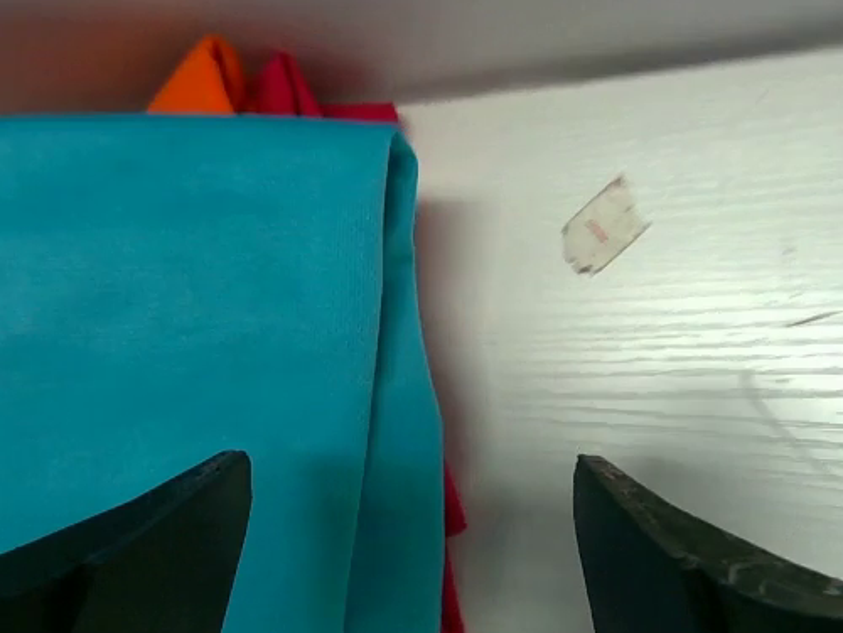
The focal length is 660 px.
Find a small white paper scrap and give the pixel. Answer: (602, 227)
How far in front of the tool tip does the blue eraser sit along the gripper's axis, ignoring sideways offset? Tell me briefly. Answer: I can't find the blue eraser in this picture.
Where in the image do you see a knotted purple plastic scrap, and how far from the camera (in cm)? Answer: The camera can't see the knotted purple plastic scrap from here.
